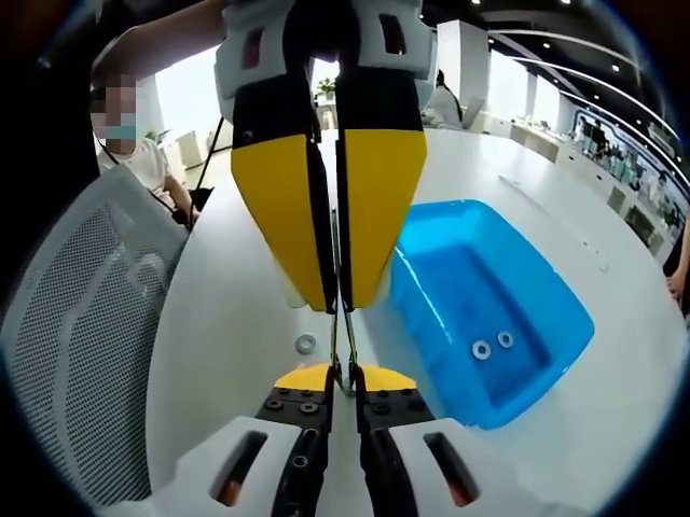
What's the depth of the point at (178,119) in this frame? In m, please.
2.764 m.

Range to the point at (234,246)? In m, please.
0.241 m.

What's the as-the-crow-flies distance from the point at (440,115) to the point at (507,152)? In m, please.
1.487 m.

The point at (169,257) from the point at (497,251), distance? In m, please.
0.377 m.

